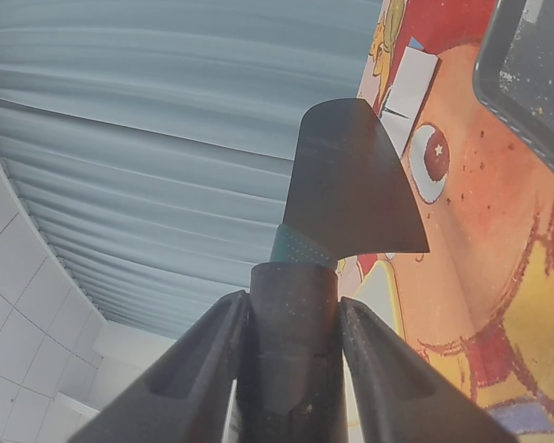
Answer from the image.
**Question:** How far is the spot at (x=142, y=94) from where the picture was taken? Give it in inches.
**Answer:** 39.1 in

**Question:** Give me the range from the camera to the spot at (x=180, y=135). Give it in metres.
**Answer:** 1.080 m

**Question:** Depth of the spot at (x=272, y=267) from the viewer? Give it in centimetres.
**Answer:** 8.7 cm

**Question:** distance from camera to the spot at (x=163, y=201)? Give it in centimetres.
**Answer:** 145.0 cm

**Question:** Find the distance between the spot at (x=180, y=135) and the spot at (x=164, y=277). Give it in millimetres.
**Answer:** 1405 mm

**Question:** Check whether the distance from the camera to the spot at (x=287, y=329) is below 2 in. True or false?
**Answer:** false

